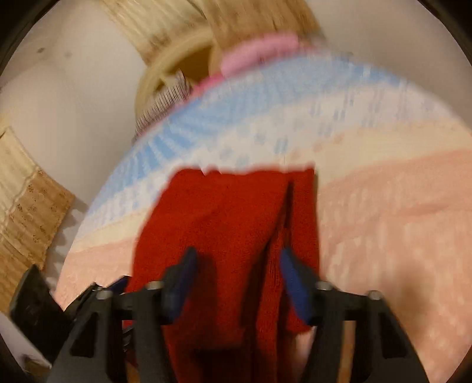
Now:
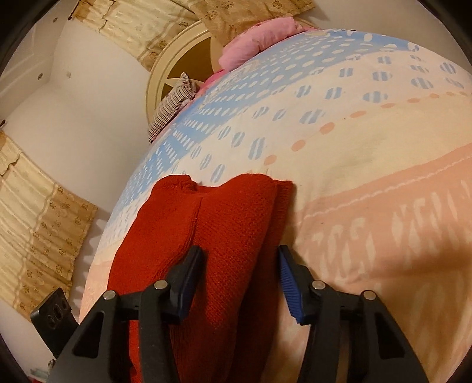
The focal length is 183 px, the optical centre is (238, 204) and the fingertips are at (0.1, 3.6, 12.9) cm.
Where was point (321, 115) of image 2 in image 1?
[331, 128]
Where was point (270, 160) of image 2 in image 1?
[294, 155]
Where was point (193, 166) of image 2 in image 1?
[211, 157]
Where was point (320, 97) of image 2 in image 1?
[328, 115]
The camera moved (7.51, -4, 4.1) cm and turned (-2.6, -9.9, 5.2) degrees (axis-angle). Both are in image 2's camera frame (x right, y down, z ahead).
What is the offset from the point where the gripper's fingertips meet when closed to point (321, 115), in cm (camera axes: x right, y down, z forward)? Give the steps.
In image 1: (331, 128)
Lens distortion: too large to triangulate
Depth ≈ 15.3 cm
Right of the camera ≈ 8.4 cm
Down from the camera ≈ -8.9 cm
Offset = (right, down, depth) − fingertips = (8.4, -8.9, 15.3) − (0.1, 3.6, 12.9) = (8.3, -12.5, 2.4) cm
Would closing now pinch that exact spot? no
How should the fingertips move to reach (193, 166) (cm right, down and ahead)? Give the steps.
In image 1: (211, 157)
Lens distortion: small
Corrected for the turn = (211, 157) rotated by (2.6, 9.9, -5.2) degrees = (238, 150)
Disparity in x = 238 − 193 = 45 px
Pixels from centre = 238 − 238 = 0 px
Depth = (focal length × move right − pixels from centre × move ahead) ÷ disparity = (183 × 7.51 − 0 × 4.1) ÷ 45 = (1374.33 − 0) ÷ 45 = 1374.33 ÷ 45 = 30.5 cm
Right of the camera ≈ -7.8 cm
Down from the camera ≈ -6.6 cm
Offset = (right, down, depth) − fingertips = (-7.8, -6.6, 30.5) − (0.1, 3.6, 12.9) = (-7.9, -10.2, 17.6) cm
Would closing now pinch that exact spot? no
